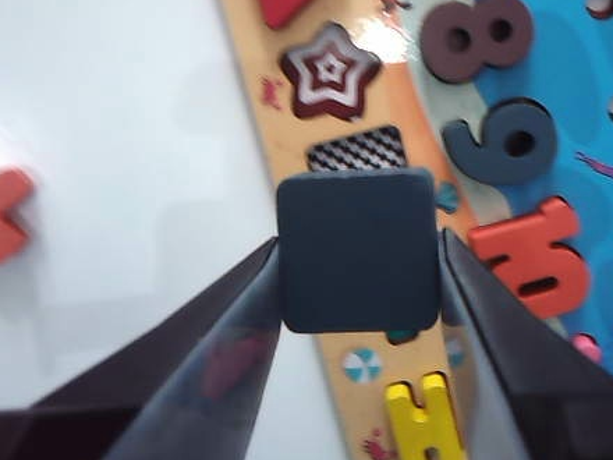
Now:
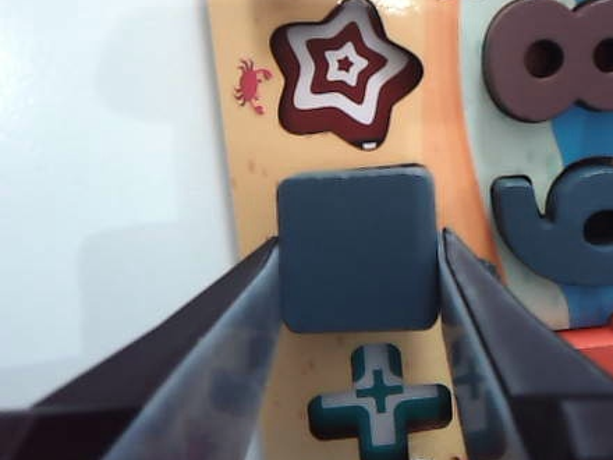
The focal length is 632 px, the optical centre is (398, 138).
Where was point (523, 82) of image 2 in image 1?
[448, 59]
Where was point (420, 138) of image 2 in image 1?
[388, 109]
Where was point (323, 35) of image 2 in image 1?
[312, 51]
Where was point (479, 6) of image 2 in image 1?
[411, 14]
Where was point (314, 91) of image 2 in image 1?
[312, 89]
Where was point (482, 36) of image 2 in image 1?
[416, 33]
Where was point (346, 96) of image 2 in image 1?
[334, 89]
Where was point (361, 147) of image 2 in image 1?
[349, 120]
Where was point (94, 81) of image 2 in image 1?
[171, 108]
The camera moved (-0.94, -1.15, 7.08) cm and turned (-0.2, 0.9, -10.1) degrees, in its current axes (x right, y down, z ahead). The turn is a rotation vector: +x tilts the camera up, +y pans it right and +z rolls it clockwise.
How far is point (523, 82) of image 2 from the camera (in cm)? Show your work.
In image 1: (448, 59)
Lens distortion: small
Corrected for the turn = (448, 59) rotated by (0.2, -0.9, 10.1) degrees = (451, 66)
Disparity in x = 451 − 523 = -72 px
Pixels from centre = 451 − 398 = 53 px
Depth = (focal length × move right − pixels from centre × move ahead) ÷ disparity = (632 × (-0.94) − 53 × 7.08) ÷ (-72) = (-594.08 − 375.24) ÷ (-72) = -969.32 ÷ (-72) = 13.5 cm
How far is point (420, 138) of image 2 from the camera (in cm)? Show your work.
In image 1: (388, 109)
Lens distortion: small
Corrected for the turn = (388, 109) rotated by (0.2, -0.9, 10.1) degrees = (384, 105)
Disparity in x = 384 − 420 = -36 px
Pixels from centre = 384 − 398 = -14 px
Depth = (focal length × move right − pixels from centre × move ahead) ÷ disparity = (632 × (-0.94) − (-14) × 7.08) ÷ (-36) = (-594.08 − (-99.12)) ÷ (-36) = -494.96 ÷ (-36) = 13.7 cm
